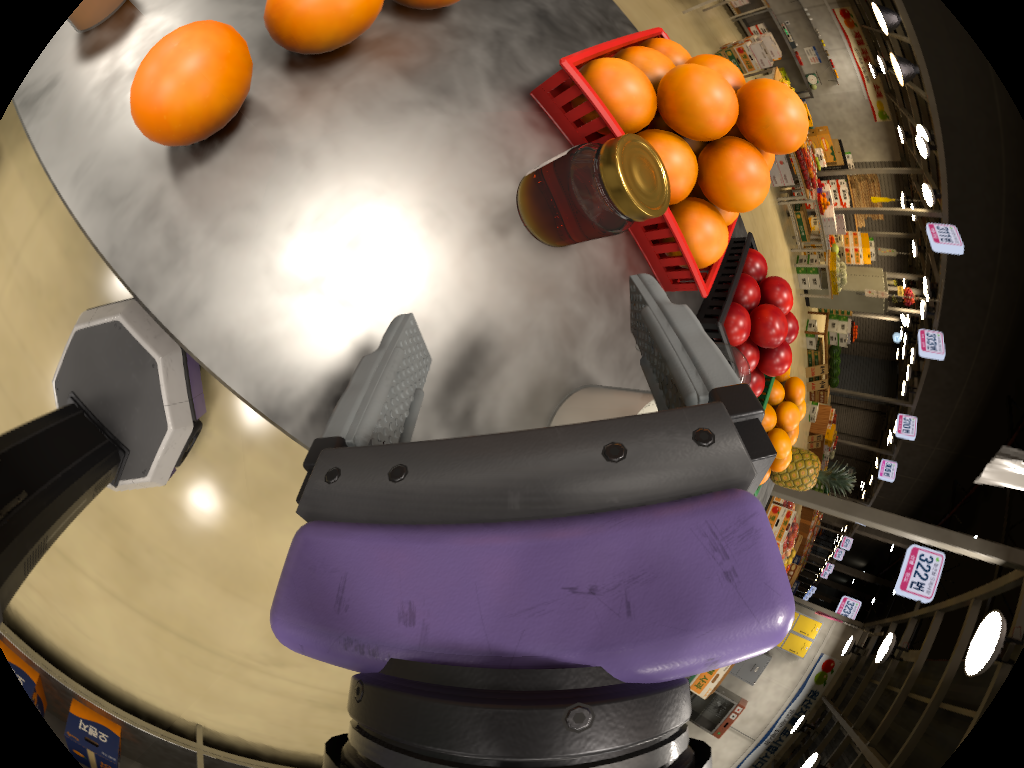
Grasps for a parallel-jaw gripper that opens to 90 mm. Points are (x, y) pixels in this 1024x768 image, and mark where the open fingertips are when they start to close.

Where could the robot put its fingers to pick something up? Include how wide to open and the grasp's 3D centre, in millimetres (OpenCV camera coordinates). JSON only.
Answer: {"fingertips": [[123, 134], [263, 52]], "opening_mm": 90, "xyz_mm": [-171, -158, 75]}

